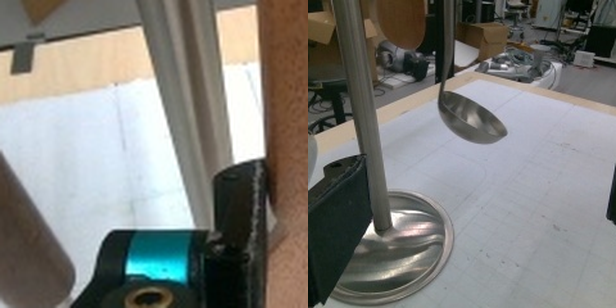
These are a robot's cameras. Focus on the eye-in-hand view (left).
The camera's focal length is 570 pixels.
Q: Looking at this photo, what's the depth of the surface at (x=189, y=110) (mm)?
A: The distance from the camera to the surface at (x=189, y=110) is 162 millimetres.
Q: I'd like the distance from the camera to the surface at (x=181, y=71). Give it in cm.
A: Looking through the camera, the surface at (x=181, y=71) is about 15.1 centimetres away.
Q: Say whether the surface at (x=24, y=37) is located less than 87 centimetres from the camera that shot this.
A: No.
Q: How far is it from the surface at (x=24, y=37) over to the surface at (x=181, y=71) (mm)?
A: Measured in 3D, the distance from the surface at (x=24, y=37) to the surface at (x=181, y=71) is 1499 millimetres.
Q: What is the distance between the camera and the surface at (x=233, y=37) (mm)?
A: The range from the camera to the surface at (x=233, y=37) is 595 millimetres.
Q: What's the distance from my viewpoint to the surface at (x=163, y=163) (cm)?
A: In this image, the depth of the surface at (x=163, y=163) is roughly 50.5 centimetres.
